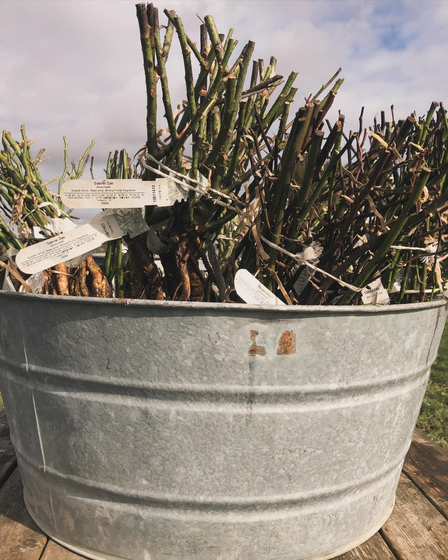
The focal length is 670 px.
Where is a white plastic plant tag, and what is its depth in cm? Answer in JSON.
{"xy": [81, 239], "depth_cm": 72.8}
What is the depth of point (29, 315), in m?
0.731
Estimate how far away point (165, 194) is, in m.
0.703
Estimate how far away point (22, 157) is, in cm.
88.9
